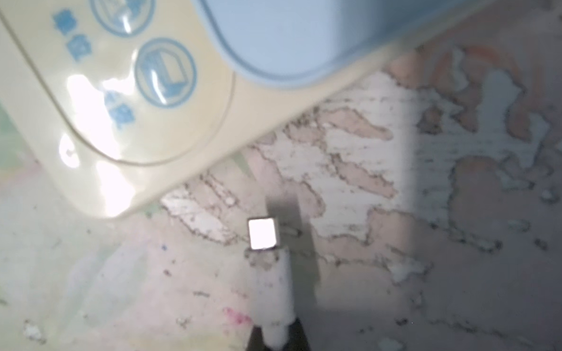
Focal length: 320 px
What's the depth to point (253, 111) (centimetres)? approx. 8 centimetres
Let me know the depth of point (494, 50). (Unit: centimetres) approx. 8 centimetres
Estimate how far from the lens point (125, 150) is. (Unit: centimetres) approx. 8 centimetres
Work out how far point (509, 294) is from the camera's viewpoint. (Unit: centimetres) approx. 10 centimetres
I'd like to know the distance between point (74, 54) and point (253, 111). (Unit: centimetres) approx. 4 centimetres
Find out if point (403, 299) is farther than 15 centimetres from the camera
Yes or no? no
